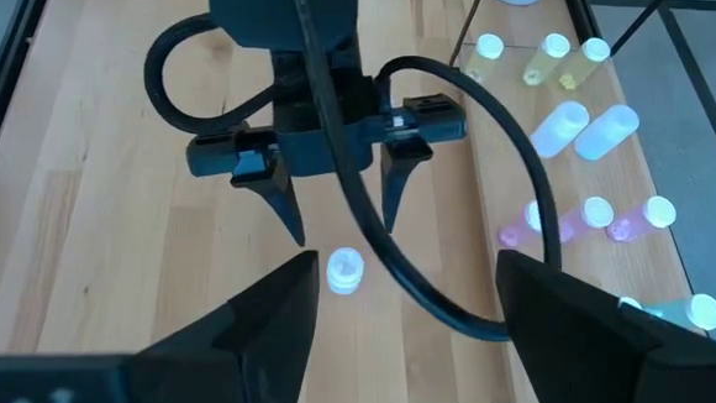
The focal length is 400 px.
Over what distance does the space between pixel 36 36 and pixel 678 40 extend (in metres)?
2.337

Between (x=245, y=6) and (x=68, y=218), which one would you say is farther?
(x=68, y=218)

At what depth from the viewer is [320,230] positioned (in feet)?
1.393

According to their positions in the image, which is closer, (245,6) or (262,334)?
(262,334)

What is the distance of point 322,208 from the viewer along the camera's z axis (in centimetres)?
43.5

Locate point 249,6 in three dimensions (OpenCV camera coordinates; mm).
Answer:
(-43, -77, 158)

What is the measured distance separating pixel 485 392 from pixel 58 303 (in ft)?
1.344

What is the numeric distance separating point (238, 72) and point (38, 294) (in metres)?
0.311

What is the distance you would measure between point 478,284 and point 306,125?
0.289 metres

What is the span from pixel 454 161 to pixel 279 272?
1.338 feet

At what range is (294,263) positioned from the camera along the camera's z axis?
0.301ft

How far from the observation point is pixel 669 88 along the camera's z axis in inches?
65.11

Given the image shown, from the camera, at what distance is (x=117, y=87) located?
0.474m

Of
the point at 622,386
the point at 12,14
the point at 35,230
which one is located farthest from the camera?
the point at 12,14

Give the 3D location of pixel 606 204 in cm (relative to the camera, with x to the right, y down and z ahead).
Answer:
(21.7, 0.3, 34.1)

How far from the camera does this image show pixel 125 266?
39.7cm

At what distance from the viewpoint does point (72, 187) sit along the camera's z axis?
42.5cm

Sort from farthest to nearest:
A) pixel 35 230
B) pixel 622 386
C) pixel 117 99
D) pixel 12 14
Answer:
1. pixel 12 14
2. pixel 117 99
3. pixel 35 230
4. pixel 622 386

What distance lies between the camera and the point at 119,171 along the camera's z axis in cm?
43.5

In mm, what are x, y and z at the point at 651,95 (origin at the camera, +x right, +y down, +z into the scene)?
(1233, -444, 1626)

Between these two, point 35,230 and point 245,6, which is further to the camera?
point 35,230

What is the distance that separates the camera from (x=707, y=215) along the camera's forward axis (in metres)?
1.422

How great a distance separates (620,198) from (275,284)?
445 mm
